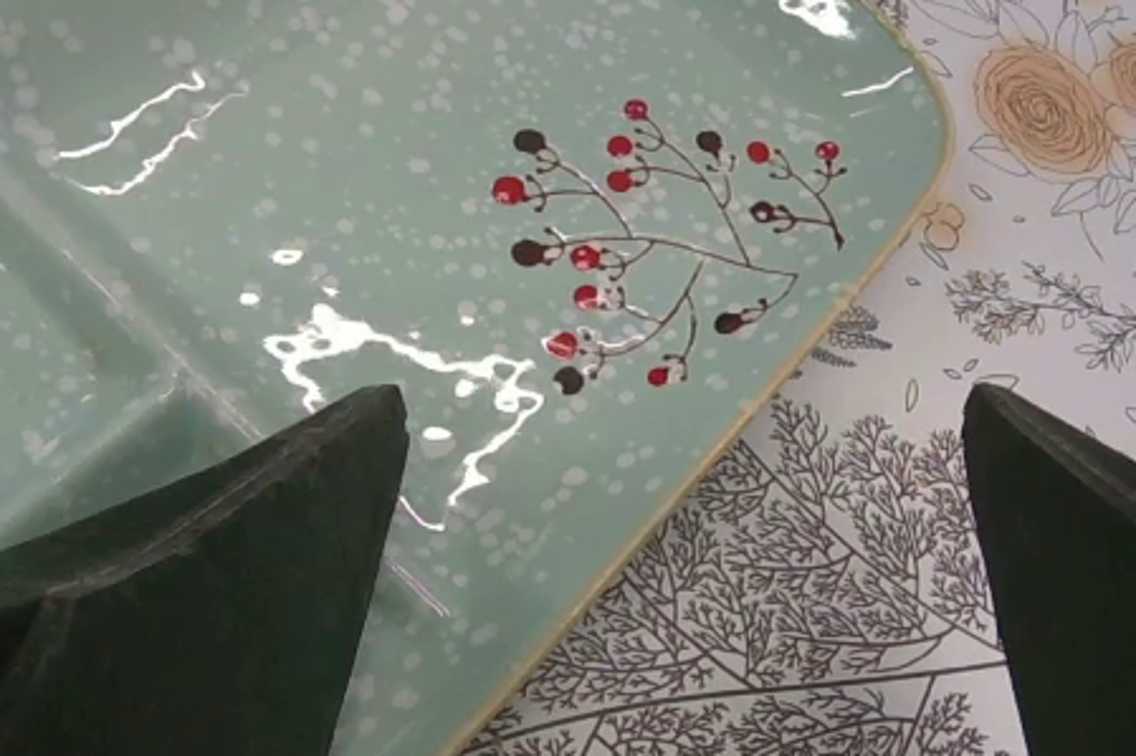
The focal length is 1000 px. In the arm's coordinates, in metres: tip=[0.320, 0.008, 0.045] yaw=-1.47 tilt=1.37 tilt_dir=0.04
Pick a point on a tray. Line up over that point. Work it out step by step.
Tray: at (461, 102)
Where the gripper would land: (649, 451)
Offset right in the image ~ -0.038 m
Offset up in the image ~ 0.068 m
Image right, in the arm's axes = (cos(yaw), sin(yaw)) = (cos(-1.47), sin(-1.47)) = (0.101, -0.995)
Image up, in the arm's axes = (-sin(yaw), cos(yaw)) = (0.995, 0.101)
Move = offset right * image right + offset up * image up = -0.038 * (0.101, -0.995) + 0.068 * (0.995, 0.101) = (0.064, 0.045) m
New position = tip + move = (0.320, 0.008) + (0.064, 0.045) = (0.384, 0.053) m
Distance to move = sqrt(0.064**2 + 0.045**2) = 0.078 m
Already lined up (within 0.02 m)? 0.078 >= 0.02, so no
